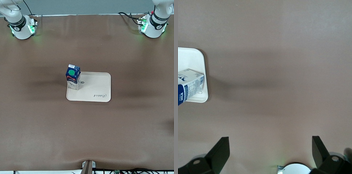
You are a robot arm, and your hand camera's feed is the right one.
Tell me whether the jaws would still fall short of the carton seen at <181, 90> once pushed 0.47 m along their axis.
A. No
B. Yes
A
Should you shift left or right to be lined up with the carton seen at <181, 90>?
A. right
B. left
B
